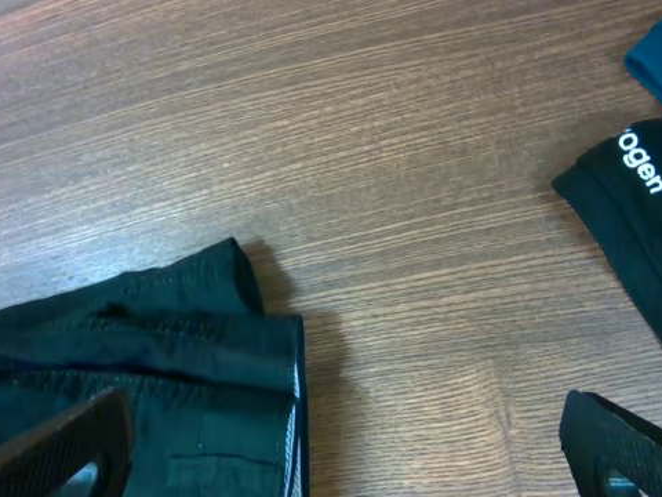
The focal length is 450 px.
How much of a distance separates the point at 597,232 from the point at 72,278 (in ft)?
0.885

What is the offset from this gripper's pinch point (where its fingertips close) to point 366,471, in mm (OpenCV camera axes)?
(11, 66, 106)

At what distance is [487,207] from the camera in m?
0.209

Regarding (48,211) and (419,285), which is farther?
(48,211)

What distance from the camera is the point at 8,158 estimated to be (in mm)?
287

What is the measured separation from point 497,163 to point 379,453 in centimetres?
14.6

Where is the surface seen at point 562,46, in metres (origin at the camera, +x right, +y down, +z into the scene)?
(0.115, -0.101, 0.214)

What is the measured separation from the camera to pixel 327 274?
0.729ft

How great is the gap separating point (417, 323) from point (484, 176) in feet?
0.256

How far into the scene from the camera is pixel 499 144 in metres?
0.213

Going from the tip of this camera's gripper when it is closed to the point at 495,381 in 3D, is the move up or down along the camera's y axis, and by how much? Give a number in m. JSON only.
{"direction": "down", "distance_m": 0.024}

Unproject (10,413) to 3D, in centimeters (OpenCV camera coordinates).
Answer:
(-16.9, 8.7, 24.5)

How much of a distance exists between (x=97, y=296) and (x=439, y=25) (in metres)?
0.230

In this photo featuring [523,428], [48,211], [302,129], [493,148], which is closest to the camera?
[523,428]

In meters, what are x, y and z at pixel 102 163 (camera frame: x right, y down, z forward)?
(-0.133, -0.050, 0.268)

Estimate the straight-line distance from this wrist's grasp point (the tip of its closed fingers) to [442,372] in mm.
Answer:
116

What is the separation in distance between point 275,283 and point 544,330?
5.07 inches

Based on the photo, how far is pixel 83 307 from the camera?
9.58 inches

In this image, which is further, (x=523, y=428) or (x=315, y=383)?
(x=315, y=383)

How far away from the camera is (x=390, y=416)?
0.202m

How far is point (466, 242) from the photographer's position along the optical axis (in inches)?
8.19

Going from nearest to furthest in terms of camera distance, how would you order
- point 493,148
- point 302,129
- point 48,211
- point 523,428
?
point 523,428, point 493,148, point 302,129, point 48,211

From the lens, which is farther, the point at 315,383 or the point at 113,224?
the point at 113,224

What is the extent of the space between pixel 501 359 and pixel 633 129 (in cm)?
11.3

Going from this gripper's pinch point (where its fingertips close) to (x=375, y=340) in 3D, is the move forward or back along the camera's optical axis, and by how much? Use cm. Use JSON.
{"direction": "forward", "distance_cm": 11.5}

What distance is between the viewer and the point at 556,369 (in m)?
0.188

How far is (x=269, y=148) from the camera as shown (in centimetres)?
24.3
